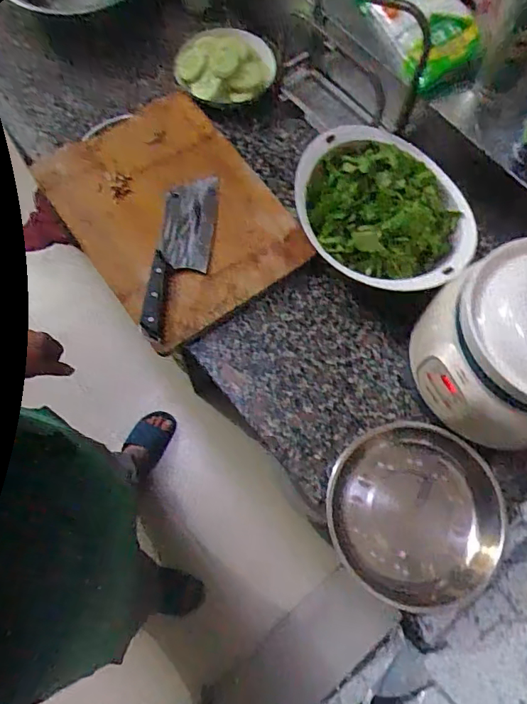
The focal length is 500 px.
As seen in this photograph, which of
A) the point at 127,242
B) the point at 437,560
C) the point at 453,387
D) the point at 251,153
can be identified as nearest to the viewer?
the point at 453,387

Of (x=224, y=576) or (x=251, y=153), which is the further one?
(x=224, y=576)

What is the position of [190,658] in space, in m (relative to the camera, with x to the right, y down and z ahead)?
(-0.190, 0.801, 1.305)

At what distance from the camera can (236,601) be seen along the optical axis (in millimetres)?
1333

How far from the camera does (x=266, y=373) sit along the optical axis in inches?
28.75

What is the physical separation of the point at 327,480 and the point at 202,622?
0.869 meters

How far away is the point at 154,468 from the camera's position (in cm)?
139.9

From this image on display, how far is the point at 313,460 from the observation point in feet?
2.283

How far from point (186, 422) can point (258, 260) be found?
2.460ft

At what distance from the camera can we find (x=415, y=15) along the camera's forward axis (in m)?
0.698

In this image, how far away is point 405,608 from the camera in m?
0.600

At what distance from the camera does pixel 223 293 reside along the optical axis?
74.5cm

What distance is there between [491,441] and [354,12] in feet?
2.254

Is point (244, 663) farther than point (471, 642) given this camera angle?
Yes

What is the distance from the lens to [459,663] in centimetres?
63.6

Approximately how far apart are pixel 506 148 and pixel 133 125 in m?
0.584

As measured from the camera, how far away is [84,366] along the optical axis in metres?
1.401

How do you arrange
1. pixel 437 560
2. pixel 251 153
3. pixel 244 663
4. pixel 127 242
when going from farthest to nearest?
pixel 244 663
pixel 251 153
pixel 127 242
pixel 437 560

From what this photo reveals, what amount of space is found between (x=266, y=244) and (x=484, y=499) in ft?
1.565

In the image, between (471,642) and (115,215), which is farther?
(115,215)

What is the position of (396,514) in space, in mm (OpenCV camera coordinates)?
(182, 221, 681)

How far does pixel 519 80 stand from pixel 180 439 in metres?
1.116

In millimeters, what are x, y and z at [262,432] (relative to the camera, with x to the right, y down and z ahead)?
(-2, 114, 706)
